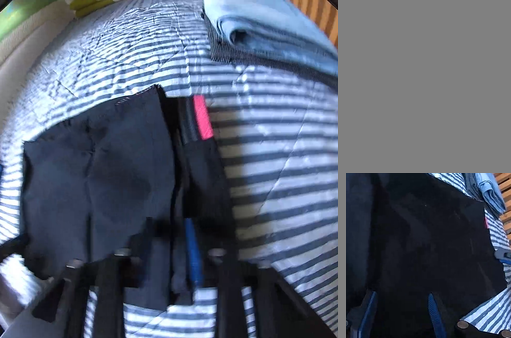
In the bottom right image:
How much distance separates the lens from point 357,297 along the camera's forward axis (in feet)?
0.414

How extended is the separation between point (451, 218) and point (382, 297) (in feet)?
0.702

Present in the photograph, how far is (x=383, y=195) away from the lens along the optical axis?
18.8 cm

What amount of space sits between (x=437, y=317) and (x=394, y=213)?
0.153 m

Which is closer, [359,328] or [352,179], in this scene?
[359,328]

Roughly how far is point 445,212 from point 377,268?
0.187 meters

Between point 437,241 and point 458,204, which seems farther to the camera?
point 458,204

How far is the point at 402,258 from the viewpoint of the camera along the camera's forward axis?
186mm

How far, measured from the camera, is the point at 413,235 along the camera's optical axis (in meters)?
0.210

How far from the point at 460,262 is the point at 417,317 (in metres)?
0.139

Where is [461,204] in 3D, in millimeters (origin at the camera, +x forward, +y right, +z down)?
(346, 83, -121)

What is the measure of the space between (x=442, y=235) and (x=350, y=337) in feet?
0.729

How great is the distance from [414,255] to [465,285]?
0.398 feet

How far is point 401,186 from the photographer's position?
0.216 meters

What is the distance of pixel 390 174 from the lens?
7.85 inches

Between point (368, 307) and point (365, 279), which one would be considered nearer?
point (368, 307)

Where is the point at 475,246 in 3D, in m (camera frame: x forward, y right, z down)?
(0.340, 0.109, -0.021)

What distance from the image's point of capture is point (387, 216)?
185mm

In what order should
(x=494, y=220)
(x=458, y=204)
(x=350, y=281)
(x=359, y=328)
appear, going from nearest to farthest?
(x=359, y=328) → (x=350, y=281) → (x=458, y=204) → (x=494, y=220)

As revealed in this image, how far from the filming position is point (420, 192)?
250mm

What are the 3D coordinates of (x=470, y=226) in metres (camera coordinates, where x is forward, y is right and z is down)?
(0.353, 0.103, -0.068)

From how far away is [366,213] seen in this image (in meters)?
0.157

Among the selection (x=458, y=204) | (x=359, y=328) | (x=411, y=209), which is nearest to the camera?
(x=359, y=328)
